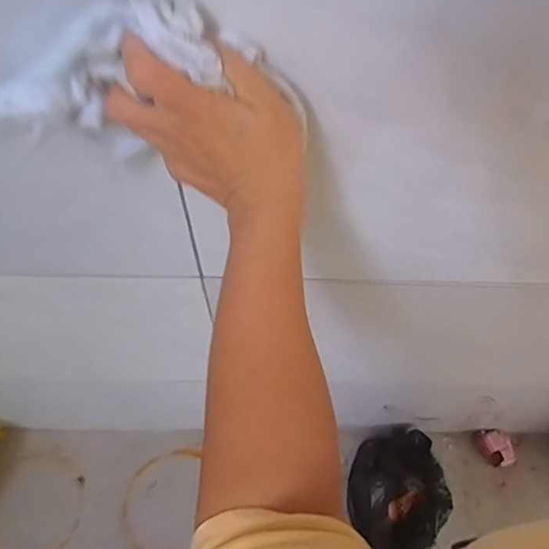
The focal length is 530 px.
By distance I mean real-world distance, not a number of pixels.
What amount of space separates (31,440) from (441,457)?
0.978 metres

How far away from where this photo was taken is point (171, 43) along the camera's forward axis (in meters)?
0.290

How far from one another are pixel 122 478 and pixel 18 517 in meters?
0.234

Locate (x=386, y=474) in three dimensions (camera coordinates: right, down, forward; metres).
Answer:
(0.253, 0.451, 1.183)

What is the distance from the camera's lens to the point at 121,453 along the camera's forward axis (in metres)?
1.353

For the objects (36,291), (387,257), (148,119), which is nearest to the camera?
(148,119)

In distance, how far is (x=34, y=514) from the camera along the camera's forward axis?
1206 millimetres

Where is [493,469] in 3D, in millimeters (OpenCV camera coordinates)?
(528, 470, 1256)

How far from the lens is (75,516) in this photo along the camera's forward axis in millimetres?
1228

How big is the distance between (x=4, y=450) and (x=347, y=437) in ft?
2.601

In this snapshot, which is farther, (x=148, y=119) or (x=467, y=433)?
(x=467, y=433)

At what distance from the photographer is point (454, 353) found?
81.2 cm

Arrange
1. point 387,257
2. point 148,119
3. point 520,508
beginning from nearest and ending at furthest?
point 148,119
point 387,257
point 520,508

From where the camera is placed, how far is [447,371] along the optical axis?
0.890 m

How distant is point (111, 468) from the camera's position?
132.2 cm

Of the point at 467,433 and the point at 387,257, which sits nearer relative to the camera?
the point at 387,257

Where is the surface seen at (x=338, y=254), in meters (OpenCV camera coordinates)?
(0.071, -0.022, 0.577)

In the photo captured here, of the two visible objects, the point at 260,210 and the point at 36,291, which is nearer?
the point at 260,210

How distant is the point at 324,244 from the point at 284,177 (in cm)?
24.5

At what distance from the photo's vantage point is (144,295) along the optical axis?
74.4cm

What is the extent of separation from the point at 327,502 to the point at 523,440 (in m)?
1.172

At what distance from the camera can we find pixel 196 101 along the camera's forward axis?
1.000 feet

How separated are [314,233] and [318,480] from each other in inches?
11.75
